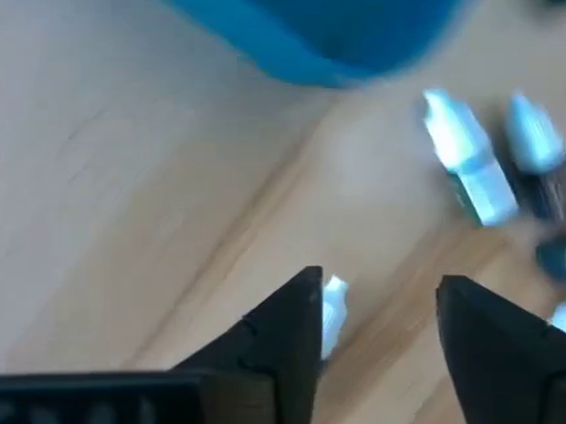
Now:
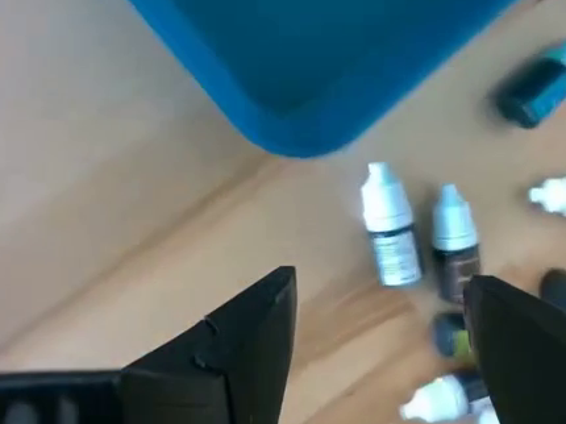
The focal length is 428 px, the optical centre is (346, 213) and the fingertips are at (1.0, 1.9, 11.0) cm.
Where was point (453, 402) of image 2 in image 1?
out of view
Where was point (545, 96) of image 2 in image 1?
out of view
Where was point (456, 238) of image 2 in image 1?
[544, 159]
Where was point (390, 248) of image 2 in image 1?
[473, 185]
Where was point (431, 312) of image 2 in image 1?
[532, 242]
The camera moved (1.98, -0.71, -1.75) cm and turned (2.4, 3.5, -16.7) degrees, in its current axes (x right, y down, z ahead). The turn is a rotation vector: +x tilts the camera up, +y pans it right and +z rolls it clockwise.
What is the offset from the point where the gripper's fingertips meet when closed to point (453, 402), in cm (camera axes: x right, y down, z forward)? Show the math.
In image 1: out of view, so can't triangulate
Estimated depth ≈ 18.5 cm
Right of the camera = (x - centre x) · depth / focal length = (453 - 346) · 18.5 / 428 = 4.6 cm
Down from the camera = (y - centre y) · depth / focal length = (402 - 213) · 18.5 / 428 = 8.2 cm
From the fingertips = (right, down, depth) - fingertips = (4.6, 8.2, 18.5) - (1.0, 1.9, 11.0) = (3.6, 6.3, 7.5) cm
Between the fingers? no
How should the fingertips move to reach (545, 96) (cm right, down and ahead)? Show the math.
In image 1: out of view, so can't triangulate
Estimated depth ≈ 17.0 cm
Right of the camera = (x - centre x) · depth / focal length = (545 - 346) · 17.0 / 428 = 7.9 cm
Down from the camera = (y - centre y) · depth / focal length = (96 - 213) · 17.0 / 428 = -4.6 cm
From the fingertips = (right, down, depth) - fingertips = (7.9, -4.6, 17.0) - (1.0, 1.9, 11.0) = (6.9, -6.5, 6.0) cm
Between the fingers? no
